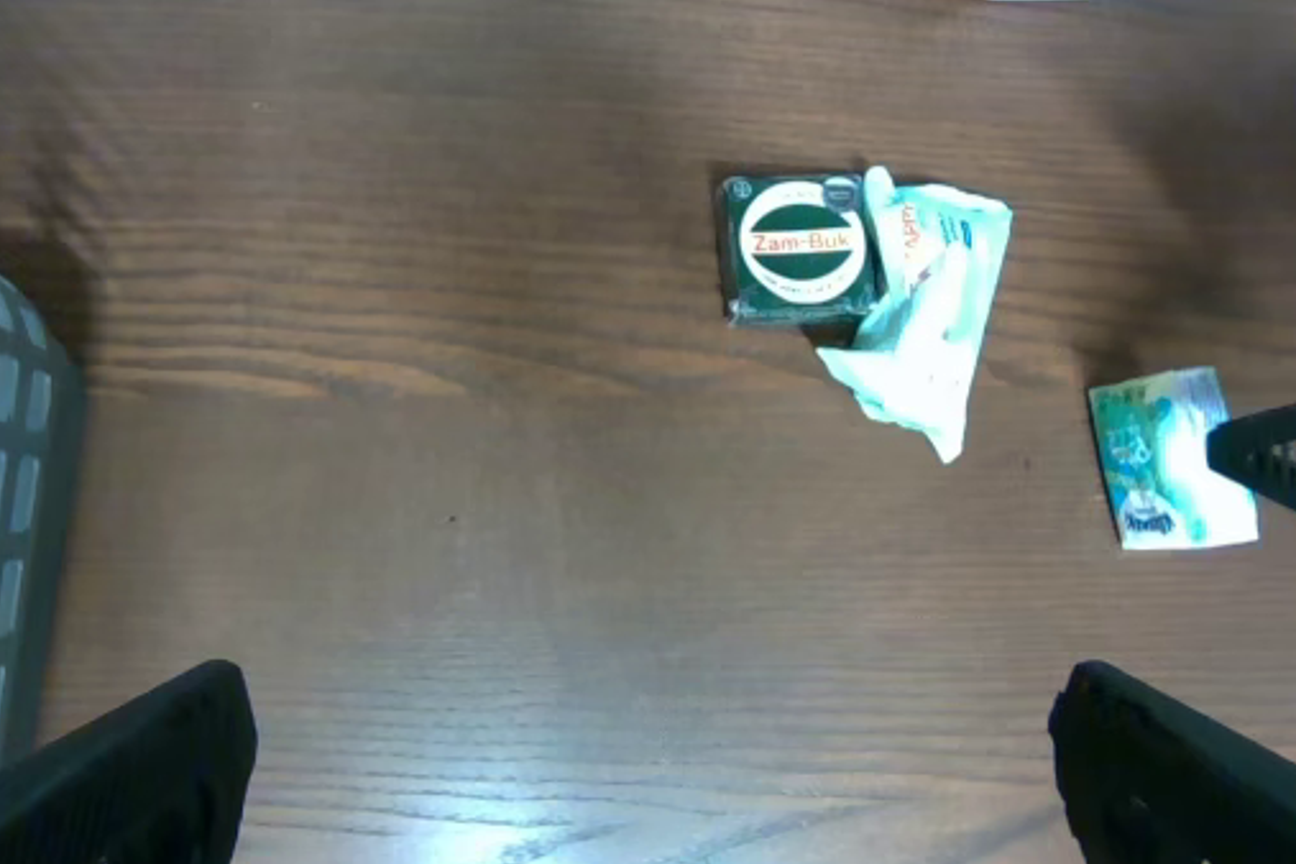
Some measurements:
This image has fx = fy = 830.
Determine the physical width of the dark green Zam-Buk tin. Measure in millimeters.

Around 65 millimetres

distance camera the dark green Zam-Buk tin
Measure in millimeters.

Around 361 millimetres

